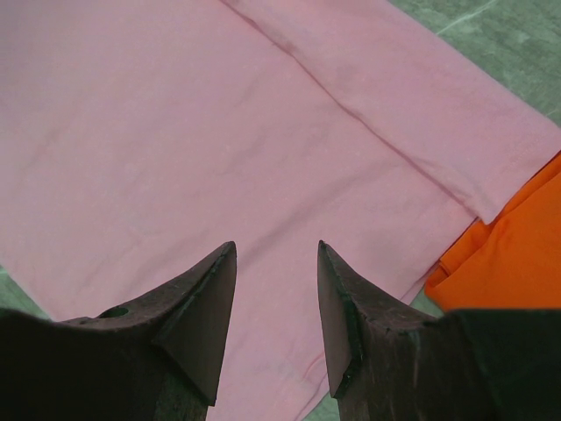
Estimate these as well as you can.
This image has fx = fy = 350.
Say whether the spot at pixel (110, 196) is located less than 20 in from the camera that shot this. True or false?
true
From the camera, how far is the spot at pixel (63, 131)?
31.1 cm
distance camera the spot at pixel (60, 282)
30.6 cm
